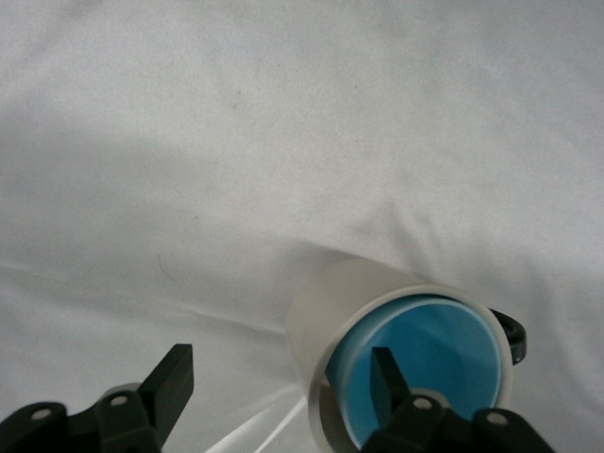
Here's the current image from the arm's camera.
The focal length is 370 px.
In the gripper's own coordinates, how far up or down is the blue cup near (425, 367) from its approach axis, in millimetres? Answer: 21 millimetres down
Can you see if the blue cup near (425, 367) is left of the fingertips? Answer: Nope
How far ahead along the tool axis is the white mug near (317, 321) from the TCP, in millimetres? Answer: 25 millimetres
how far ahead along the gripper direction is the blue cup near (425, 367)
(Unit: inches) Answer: 1.8 inches
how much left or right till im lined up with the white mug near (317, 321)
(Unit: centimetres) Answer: 1.7 centimetres right
